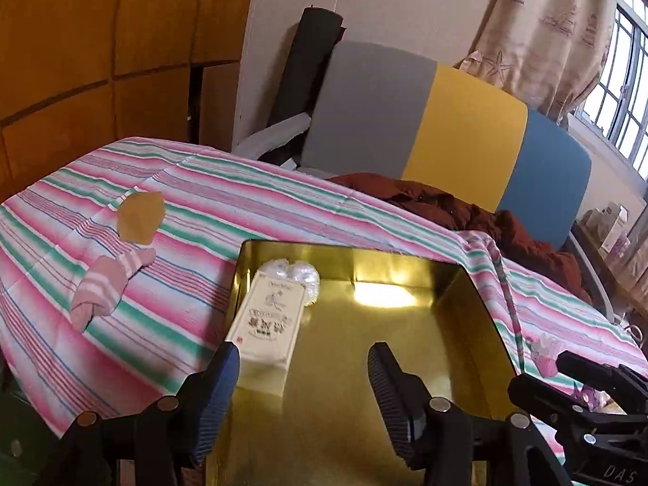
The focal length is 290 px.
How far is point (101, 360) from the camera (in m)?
0.22
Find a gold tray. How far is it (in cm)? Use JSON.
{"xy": [308, 466], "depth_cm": 19.3}
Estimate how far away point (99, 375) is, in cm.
21.0
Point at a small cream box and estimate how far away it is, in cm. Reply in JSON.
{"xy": [263, 331], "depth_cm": 22.3}
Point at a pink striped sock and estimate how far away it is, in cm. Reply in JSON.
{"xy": [98, 293], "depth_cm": 23.8}
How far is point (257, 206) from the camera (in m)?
0.45
